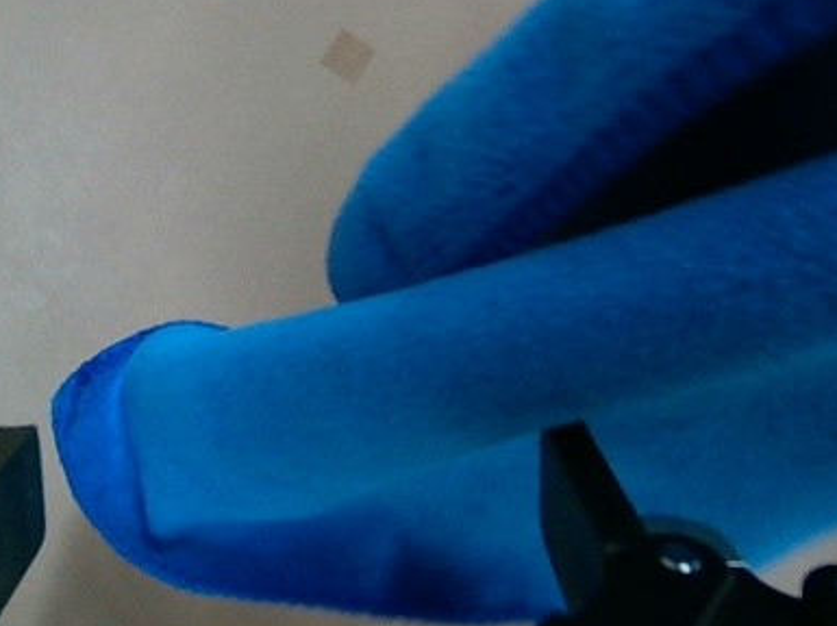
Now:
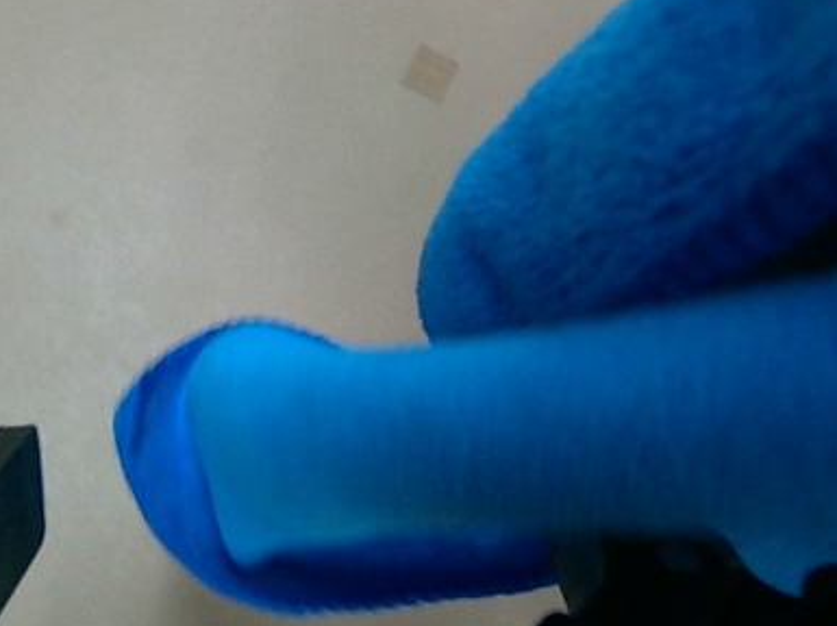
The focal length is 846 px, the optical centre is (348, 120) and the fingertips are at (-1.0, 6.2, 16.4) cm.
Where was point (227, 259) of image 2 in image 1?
[144, 201]
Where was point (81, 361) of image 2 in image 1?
out of view
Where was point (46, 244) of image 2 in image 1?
out of view
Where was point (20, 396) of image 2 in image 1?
out of view
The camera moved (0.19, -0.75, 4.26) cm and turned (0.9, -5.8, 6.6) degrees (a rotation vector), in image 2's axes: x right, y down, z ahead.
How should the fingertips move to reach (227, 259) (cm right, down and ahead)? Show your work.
Match in image 1: (144, 201)
Lens distortion: small
Corrected for the turn = (144, 201) rotated by (-0.9, 5.8, -6.6) degrees = (243, 230)
Shift in y = 230 - 259 = -29 px
Pixels from centre = 230 - 120 = 110 px
Depth = (focal length * move down - pixels from centre * move ahead) / shift = (846 * (-0.75) - 110 * 4.26) / (-29) = (-634.5 - 468.6) / (-29) = -1103.1 / (-29) = 38.0 cm
Right of the camera = (x - centre x) * depth / focal length = (227 - 348) * 38.0 / 846 = -5.4 cm
Down from the camera = (y - centre y) * depth / focal length = (259 - 120) * 38.0 / 846 = 6.2 cm
Offset = (right, down, depth) - fingertips = (-5.4, 6.2, 38.0) - (-1.0, 6.2, 16.4) = (-4.4, 0.0, 21.6) cm
Between the fingers? no
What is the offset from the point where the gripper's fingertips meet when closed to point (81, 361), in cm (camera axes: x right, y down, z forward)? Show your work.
Match in image 1: out of view, so can't triangulate
Depth by eye: about 35.2 cm
Right of the camera = (x - centre x) * depth / focal length = (81 - 348) * 35.2 / 846 = -11.1 cm
Down from the camera = (y - centre y) * depth / focal length = (361 - 120) * 35.2 / 846 = 10.0 cm
Offset = (right, down, depth) - fingertips = (-11.1, 10.0, 35.2) - (-1.0, 6.2, 16.4) = (-10.1, 3.8, 18.8) cm
Between the fingers? no
